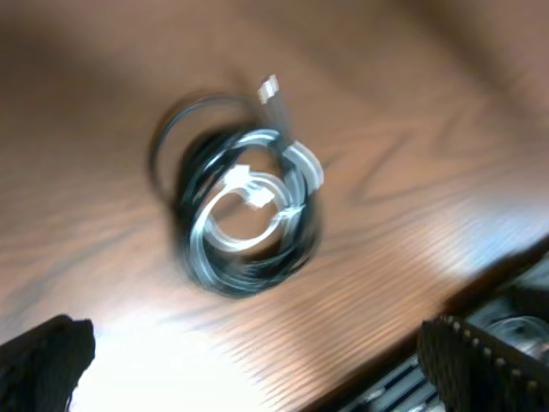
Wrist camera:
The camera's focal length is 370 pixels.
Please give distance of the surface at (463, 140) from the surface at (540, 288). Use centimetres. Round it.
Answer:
Around 19 centimetres, point to point.
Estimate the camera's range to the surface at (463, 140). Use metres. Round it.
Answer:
Approximately 0.46 metres.
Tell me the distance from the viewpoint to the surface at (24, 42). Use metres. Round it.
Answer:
Roughly 0.25 metres.
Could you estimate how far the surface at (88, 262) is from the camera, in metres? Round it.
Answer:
0.25 metres from the camera.
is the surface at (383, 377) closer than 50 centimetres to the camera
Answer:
yes
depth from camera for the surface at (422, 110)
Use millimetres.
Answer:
About 430 millimetres from the camera.
